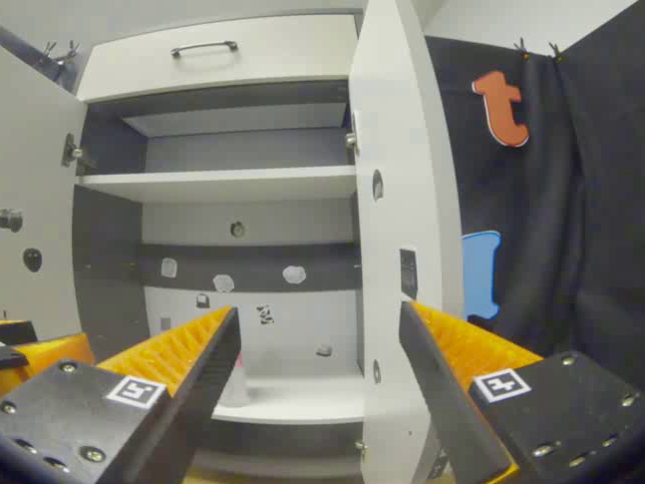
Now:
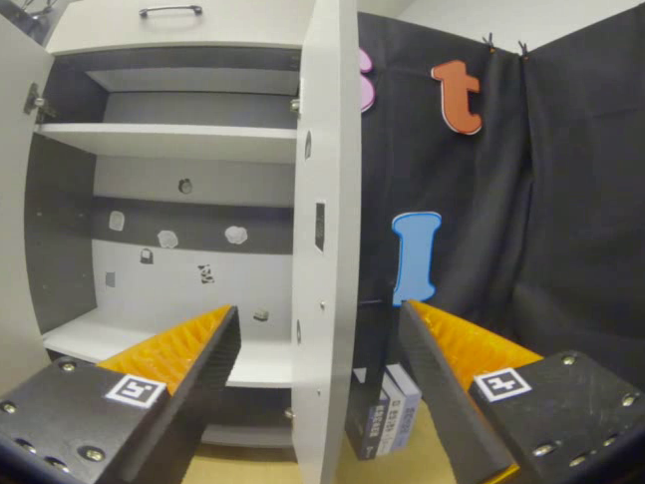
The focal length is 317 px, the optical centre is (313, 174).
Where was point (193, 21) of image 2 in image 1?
[230, 58]
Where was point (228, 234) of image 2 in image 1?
[286, 273]
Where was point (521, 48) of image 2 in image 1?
[553, 50]
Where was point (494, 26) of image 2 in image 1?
[521, 31]
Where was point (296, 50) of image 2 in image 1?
[341, 80]
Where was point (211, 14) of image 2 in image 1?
[247, 49]
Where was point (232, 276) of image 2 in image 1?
[293, 316]
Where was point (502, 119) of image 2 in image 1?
[547, 125]
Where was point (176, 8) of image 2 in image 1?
[210, 45]
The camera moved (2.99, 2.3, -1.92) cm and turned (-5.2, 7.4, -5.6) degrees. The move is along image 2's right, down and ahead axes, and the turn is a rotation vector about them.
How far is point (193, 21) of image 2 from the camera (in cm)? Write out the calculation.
Same point in image 1: (230, 58)
Lens distortion: too large to triangulate
Depth by eye ≈ 46.2 cm
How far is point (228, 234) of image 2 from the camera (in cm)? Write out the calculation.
Same point in image 1: (286, 273)
Lens distortion: too large to triangulate
Depth by eye ≈ 71.4 cm
